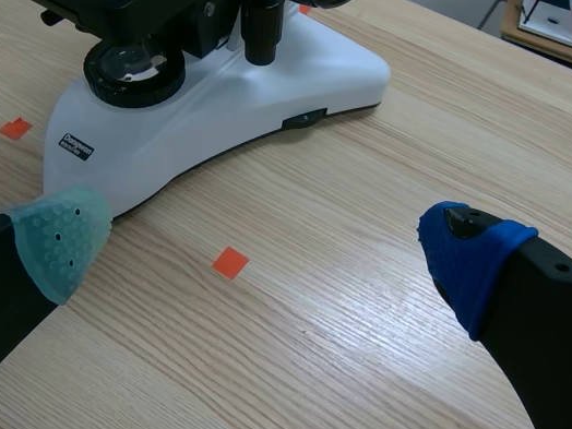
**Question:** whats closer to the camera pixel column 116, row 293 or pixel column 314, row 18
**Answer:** pixel column 116, row 293

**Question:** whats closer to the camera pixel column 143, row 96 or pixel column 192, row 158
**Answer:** pixel column 143, row 96

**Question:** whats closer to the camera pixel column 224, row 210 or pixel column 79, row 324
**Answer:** pixel column 79, row 324

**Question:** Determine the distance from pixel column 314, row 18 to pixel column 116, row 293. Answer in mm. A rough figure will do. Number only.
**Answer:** 358

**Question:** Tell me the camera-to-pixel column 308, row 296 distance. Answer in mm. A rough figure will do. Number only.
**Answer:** 301

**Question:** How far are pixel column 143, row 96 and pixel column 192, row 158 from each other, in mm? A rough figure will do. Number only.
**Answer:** 61

